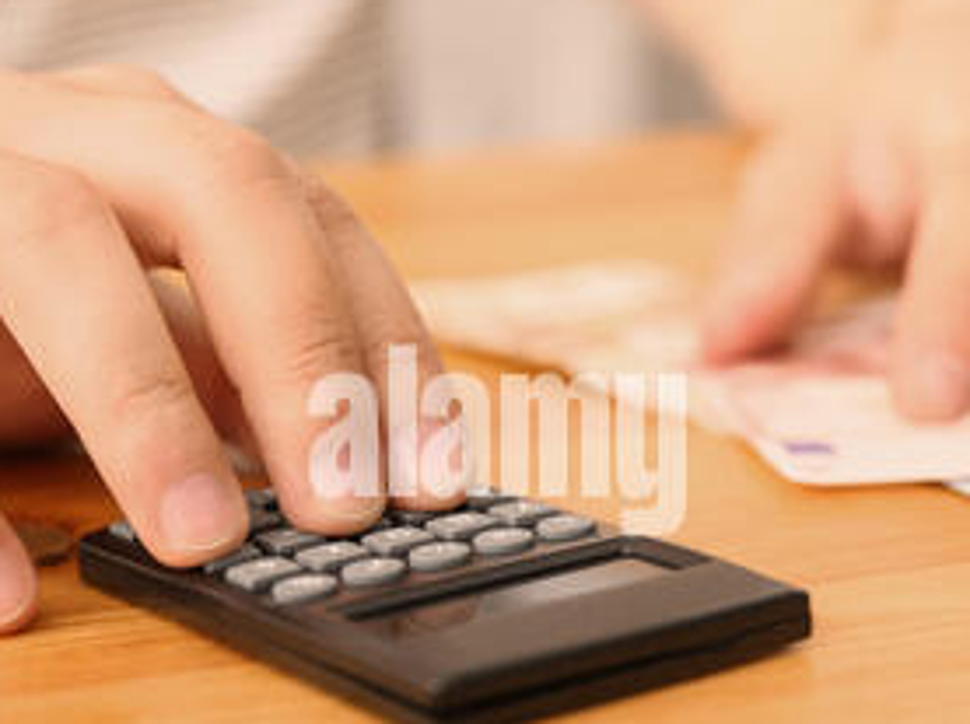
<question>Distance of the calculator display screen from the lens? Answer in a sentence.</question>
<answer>I'd say 434 mm.</answer>
